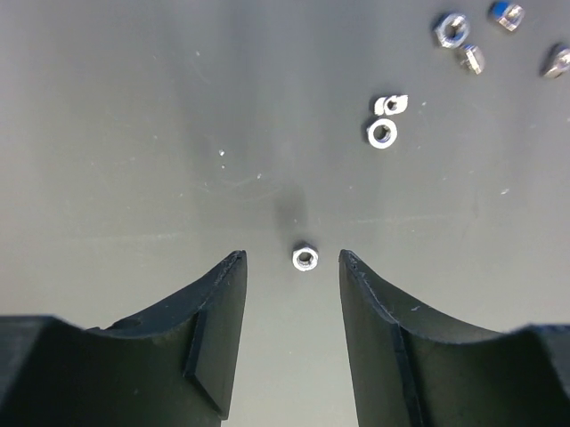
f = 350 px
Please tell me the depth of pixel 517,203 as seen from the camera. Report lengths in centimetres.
Approximately 18.6 centimetres

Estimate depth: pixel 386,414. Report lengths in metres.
Approximately 0.077 metres

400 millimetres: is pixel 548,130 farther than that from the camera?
No

